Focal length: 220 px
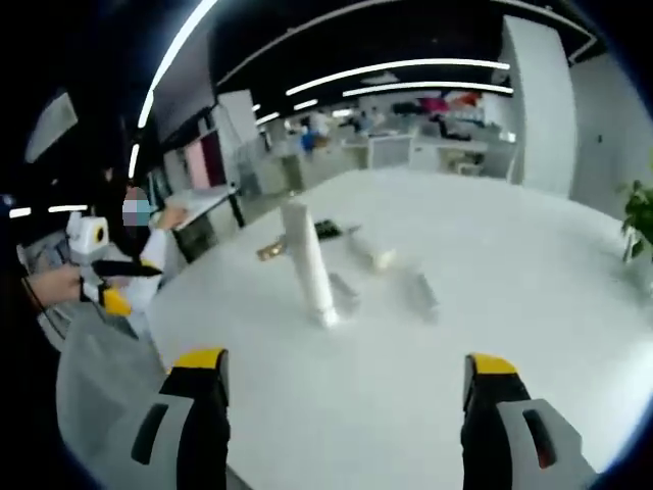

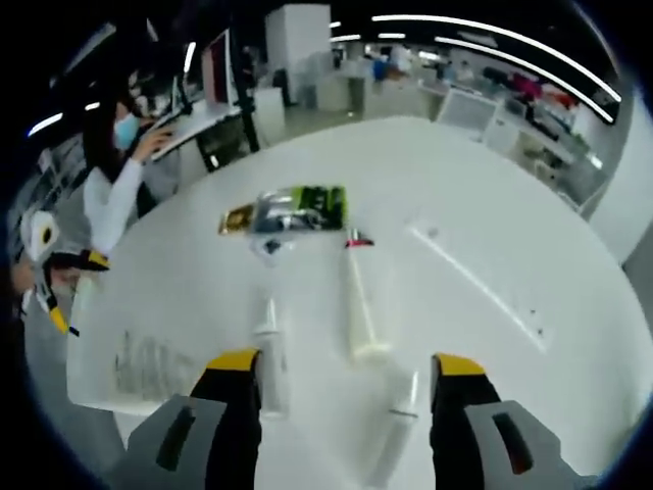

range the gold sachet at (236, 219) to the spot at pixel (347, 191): 20.1 cm
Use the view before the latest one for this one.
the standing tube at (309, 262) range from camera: 24.7 cm
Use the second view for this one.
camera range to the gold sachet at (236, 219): 33.6 cm
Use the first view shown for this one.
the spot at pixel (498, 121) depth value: 344.4 cm
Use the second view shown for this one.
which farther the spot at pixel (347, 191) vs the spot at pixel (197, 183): the spot at pixel (197, 183)
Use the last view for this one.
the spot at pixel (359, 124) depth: 64.1 cm
